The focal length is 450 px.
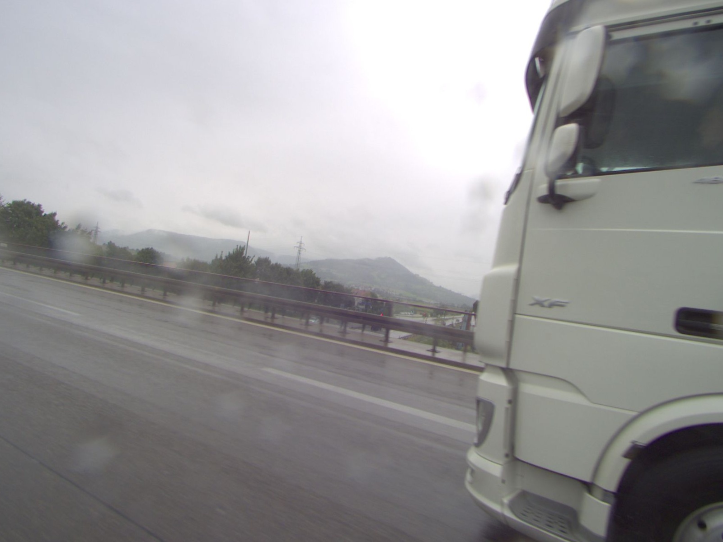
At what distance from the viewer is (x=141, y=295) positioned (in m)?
15.8

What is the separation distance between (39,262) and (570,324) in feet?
80.2

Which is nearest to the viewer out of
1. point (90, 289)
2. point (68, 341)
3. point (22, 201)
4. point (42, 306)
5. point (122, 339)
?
point (68, 341)

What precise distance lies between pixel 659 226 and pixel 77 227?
200ft

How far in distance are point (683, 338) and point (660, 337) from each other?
0.09 meters

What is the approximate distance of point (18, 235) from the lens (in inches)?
1969

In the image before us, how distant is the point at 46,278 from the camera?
60.4 ft

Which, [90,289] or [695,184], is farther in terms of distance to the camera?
[90,289]

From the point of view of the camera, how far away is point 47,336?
733 centimetres

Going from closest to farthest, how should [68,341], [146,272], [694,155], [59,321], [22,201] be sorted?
[694,155]
[68,341]
[59,321]
[146,272]
[22,201]

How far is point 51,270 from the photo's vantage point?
21.9 metres

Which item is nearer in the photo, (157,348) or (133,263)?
(157,348)

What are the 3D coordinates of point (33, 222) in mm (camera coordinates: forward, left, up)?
(50135, 37228, 5176)

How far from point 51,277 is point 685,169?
73.1 feet

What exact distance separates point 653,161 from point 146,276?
1722cm

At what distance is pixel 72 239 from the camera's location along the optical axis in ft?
169

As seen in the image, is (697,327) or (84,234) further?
(84,234)

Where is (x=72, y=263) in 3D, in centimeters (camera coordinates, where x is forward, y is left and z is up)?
(1908, 1247, 27)

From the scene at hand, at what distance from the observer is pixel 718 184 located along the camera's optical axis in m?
2.09

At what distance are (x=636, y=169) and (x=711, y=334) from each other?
2.69ft

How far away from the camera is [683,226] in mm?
2178

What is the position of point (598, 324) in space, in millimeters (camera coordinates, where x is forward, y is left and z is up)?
(2281, -1206, -262)

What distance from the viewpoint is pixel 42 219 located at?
165ft
